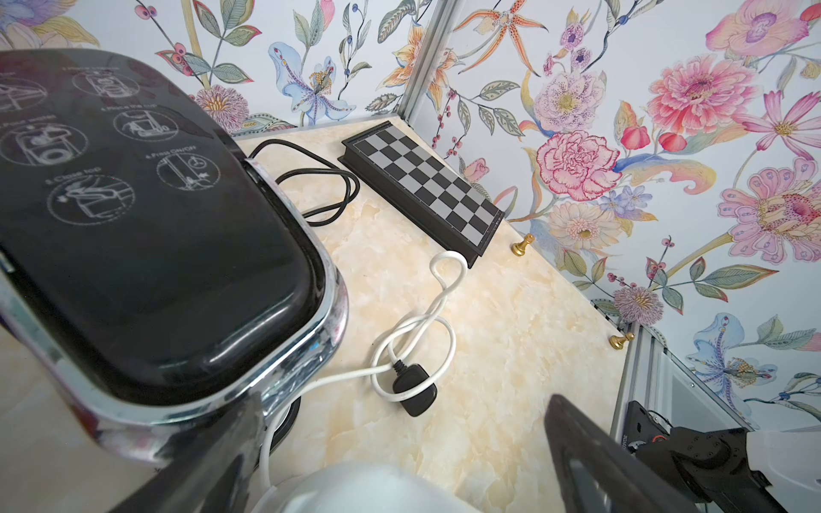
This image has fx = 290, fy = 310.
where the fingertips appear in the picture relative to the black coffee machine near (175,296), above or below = below
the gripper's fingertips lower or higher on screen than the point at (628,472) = higher
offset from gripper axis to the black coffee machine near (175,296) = 7.9 cm left, 3.0 cm up
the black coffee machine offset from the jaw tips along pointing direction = 1.9 cm
